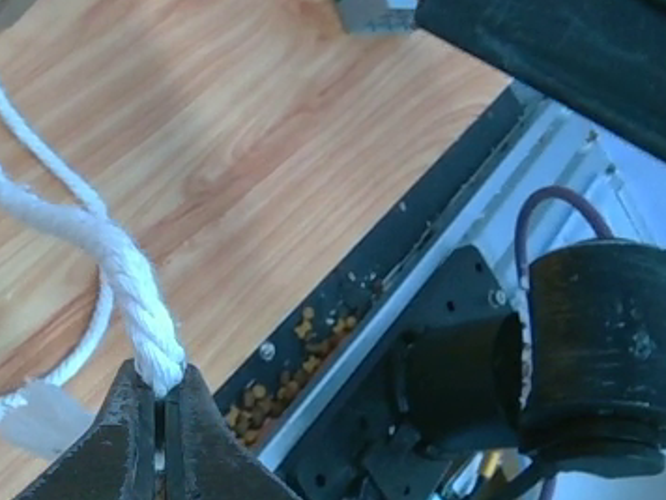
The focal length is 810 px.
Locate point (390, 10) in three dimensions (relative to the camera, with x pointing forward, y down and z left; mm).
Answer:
(454, -128, -28)

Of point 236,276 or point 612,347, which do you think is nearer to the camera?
point 612,347

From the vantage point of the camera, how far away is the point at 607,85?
16.5 cm

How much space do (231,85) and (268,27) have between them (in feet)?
0.161

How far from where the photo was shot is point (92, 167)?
326mm

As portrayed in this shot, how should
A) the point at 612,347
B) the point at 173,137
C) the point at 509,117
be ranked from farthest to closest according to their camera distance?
the point at 509,117
the point at 173,137
the point at 612,347

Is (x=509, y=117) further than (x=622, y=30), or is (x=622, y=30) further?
(x=509, y=117)

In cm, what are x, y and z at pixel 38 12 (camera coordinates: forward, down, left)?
(32.6, -10.0, 12.3)

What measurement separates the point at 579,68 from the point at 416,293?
29.7cm

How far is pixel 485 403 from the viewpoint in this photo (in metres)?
0.380

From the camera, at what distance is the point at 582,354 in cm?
32.7

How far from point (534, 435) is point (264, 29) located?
235mm

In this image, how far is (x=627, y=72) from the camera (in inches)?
6.42

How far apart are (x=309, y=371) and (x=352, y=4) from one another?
20.7 cm

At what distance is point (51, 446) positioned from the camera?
268 mm

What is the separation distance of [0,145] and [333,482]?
0.208 meters

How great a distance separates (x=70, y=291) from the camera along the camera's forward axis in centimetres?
30.4

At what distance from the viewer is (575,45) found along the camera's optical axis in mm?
163

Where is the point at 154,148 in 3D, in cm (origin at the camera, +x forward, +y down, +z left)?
(35.2, -4.5, 8.0)

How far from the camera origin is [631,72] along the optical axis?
16.3 cm

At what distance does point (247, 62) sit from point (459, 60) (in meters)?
0.188

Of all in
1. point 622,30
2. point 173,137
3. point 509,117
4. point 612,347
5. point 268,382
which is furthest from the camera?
point 509,117

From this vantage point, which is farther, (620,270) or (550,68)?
(620,270)
